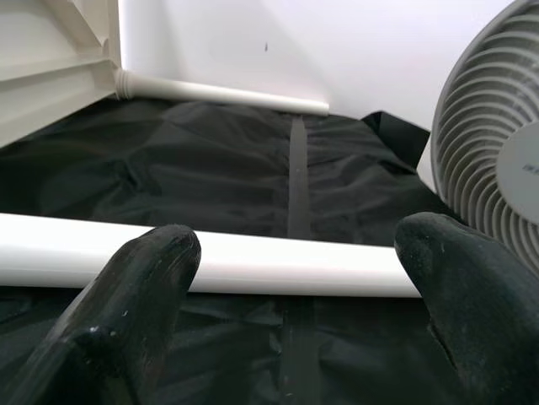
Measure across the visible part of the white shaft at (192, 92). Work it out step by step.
Actual span ≈ 37.5 cm
Endpoints: (116, 83), (327, 109)
Span in pixels = sqrt((327 - 116)^2 + (109 - 83)^2) = 213 px
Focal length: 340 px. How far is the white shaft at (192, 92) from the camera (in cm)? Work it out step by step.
Depth = focal length * actual span / span in pixels = 340 * 37.5 / 213 = 59.9 cm
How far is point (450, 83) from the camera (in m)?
0.31
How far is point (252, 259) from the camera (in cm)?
18.8
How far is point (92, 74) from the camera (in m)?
0.51
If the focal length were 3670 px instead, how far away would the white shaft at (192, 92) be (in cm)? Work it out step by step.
Depth = focal length * actual span / span in pixels = 3670 * 37.5 / 213 = 646.1 cm
